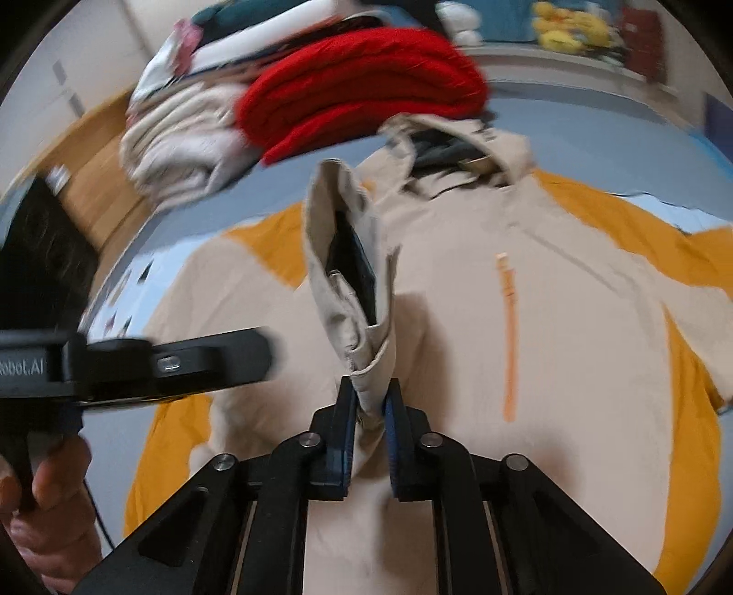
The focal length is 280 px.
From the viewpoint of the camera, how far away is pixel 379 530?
14.8cm

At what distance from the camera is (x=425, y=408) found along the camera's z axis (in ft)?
0.639

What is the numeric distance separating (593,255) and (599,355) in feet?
0.373

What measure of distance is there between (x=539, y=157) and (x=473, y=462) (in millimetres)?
493

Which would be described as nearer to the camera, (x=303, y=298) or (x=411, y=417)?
(x=411, y=417)

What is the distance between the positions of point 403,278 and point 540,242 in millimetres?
150

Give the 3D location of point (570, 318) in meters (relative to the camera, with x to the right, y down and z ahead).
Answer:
(0.172, 0.007, 0.194)

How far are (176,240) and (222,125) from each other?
33.6cm

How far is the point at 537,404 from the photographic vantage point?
6.61 inches

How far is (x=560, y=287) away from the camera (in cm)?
21.2

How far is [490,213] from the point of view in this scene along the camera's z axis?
286 mm

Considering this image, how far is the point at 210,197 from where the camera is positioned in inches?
26.78

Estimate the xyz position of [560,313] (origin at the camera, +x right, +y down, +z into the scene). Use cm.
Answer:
(16.4, 0.3, 20.0)

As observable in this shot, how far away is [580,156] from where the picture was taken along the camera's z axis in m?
0.336

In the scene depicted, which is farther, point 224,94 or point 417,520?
point 224,94

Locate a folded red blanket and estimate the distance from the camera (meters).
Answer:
[362, 83], 0.439 meters

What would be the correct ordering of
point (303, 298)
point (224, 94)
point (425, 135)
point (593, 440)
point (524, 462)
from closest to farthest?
point (524, 462)
point (593, 440)
point (303, 298)
point (425, 135)
point (224, 94)

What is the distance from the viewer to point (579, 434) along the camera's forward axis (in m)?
0.143
